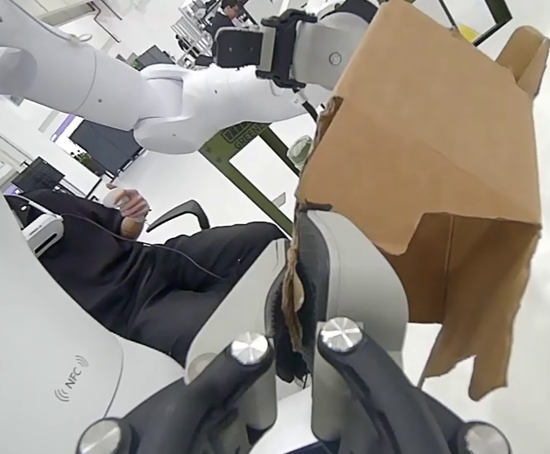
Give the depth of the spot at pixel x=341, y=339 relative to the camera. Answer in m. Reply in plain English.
It's about 0.082 m away.
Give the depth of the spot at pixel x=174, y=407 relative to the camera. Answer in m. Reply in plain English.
It's about 0.072 m away.
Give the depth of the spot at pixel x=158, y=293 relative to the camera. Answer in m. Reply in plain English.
It's about 1.015 m away.
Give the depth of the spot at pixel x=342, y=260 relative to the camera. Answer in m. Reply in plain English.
It's about 0.097 m away.
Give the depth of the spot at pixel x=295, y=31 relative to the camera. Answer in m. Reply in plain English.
It's about 0.262 m away.
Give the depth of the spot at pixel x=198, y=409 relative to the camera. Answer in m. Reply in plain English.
It's about 0.073 m away.
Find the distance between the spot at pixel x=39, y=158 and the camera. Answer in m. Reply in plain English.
4.529 m or so.
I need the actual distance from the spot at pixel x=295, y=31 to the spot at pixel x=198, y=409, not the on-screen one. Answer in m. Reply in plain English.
That's roughly 0.251 m.
